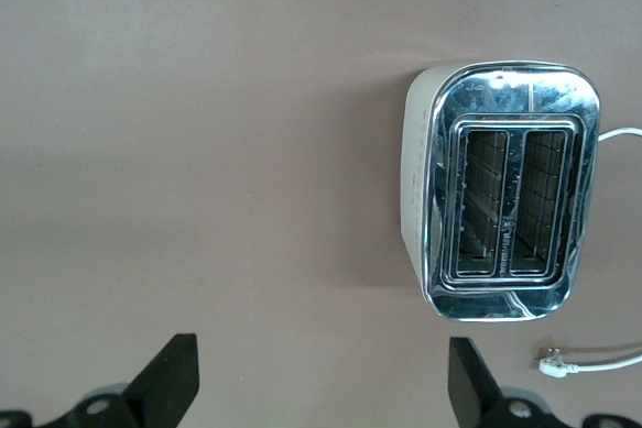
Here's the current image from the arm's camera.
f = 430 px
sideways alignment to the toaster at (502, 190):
Right by 146 millimeters.
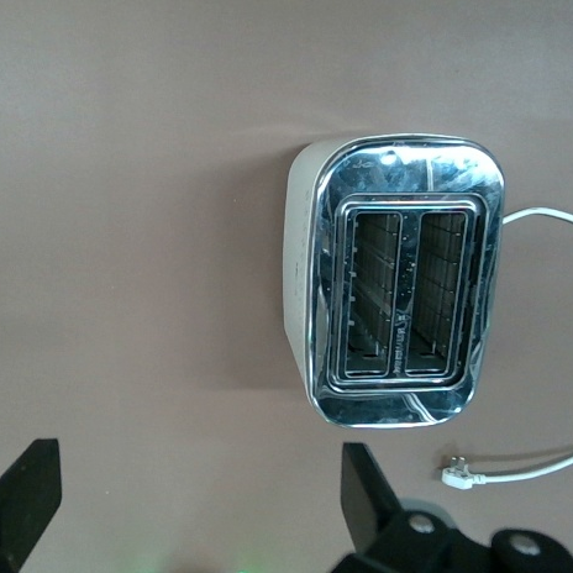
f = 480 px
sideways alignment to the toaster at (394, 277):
Right by 139 millimeters.
